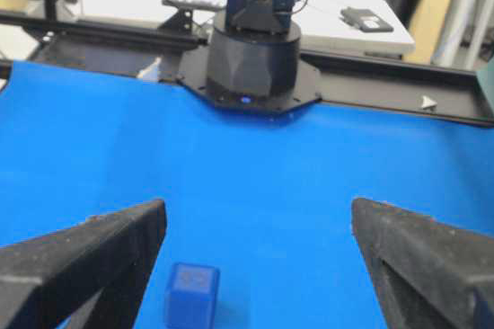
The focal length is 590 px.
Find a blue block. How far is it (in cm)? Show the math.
Pixel: (192, 296)
Edge pixels: (167, 295), (216, 301)
Size in the image = √((216 - 167)² + (301 - 295)²) = 49 px
Actual size ≈ 3.8 cm
Distance from the camera = focal length × actual size / size in the image = 590 × 3.8 / 49 = 45.8 cm
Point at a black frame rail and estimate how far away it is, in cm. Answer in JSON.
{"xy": [407, 101], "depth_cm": 86.9}
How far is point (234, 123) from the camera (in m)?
0.740
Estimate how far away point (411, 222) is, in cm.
12.3
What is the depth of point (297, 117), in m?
0.773
